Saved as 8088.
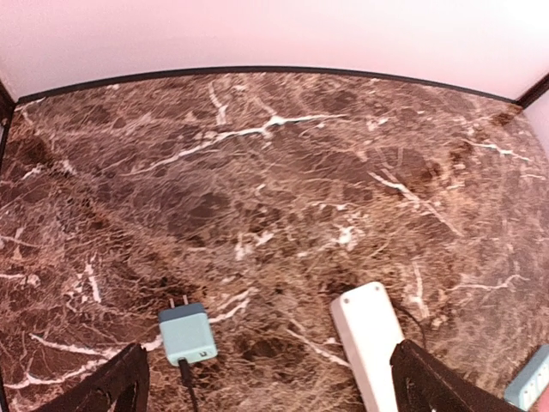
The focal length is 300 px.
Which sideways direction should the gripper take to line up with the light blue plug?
left
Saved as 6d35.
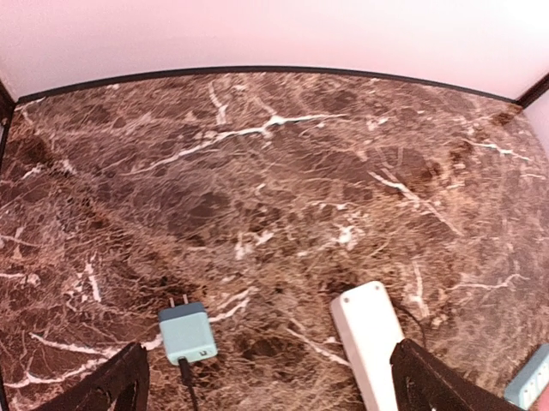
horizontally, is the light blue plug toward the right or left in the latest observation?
left
